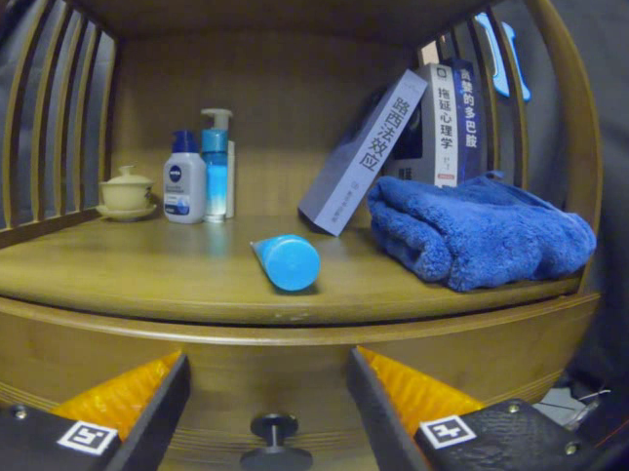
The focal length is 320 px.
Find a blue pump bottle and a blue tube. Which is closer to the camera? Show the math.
Blue pump bottle: pixel (217, 166), depth: about 43.1 cm
Blue tube: pixel (287, 262), depth: about 17.6 cm
Depths: 17.6 < 43.1
Closer to the camera: blue tube
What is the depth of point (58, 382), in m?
0.145
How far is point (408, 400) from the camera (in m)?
0.093
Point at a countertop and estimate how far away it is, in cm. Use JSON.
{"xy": [144, 273], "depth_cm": 20.9}
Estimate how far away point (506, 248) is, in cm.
16.5
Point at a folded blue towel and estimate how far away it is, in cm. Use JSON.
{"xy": [477, 233], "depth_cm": 17.1}
